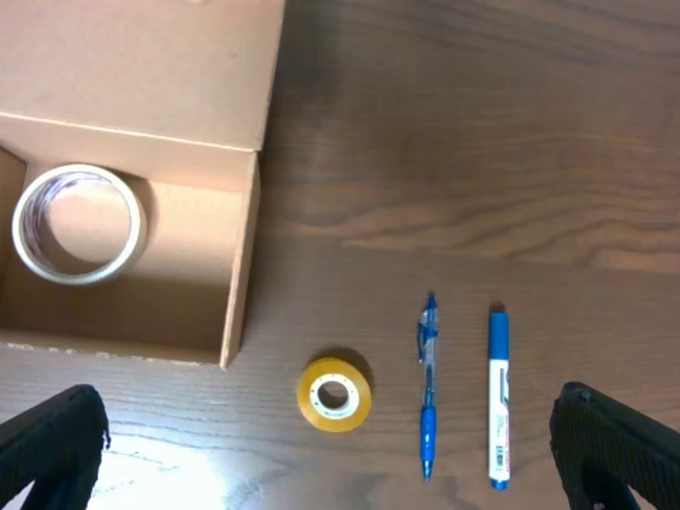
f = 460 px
<question>Wider than 20 centimetres? I mean the white roll at column 68, row 174. True or false?</question>
<answer>false</answer>
<question>If you measured from the camera, would the pen at column 428, row 327 or the box at column 119, row 85 be closer? Tell me briefly.</question>
<answer>The box sits closer.</answer>
<question>What's the depth of the white roll at column 68, row 174 in this frame? I need it in centimeters. Tell me briefly.</question>
<answer>35.1 centimetres.</answer>
